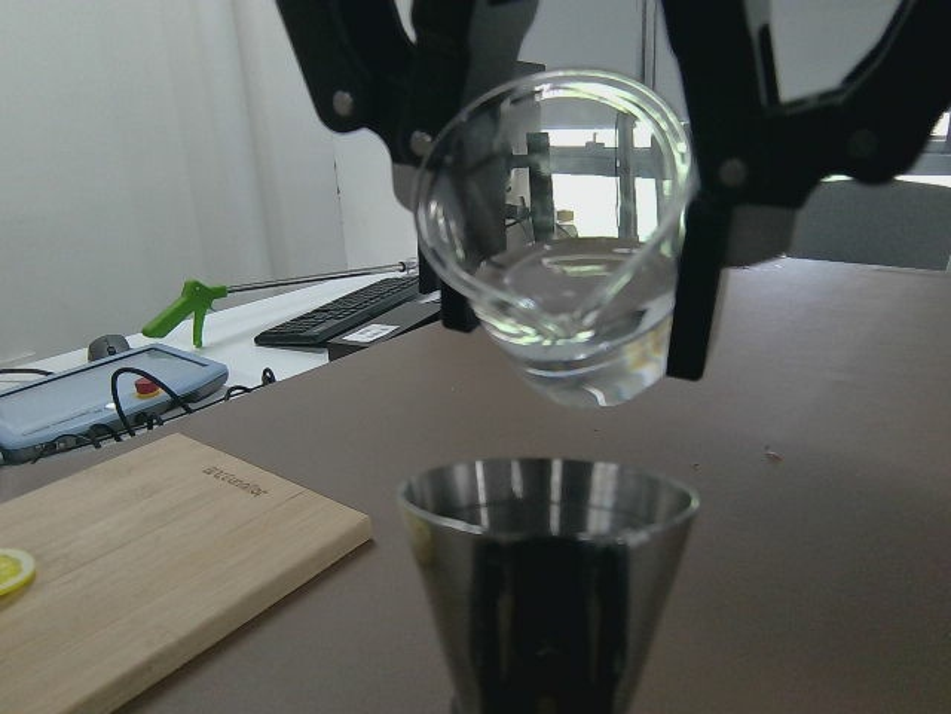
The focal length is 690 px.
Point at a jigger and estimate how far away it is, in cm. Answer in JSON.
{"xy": [550, 557], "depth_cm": 9.1}
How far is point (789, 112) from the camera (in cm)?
11.5
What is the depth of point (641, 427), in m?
0.60
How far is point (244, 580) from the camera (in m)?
0.40
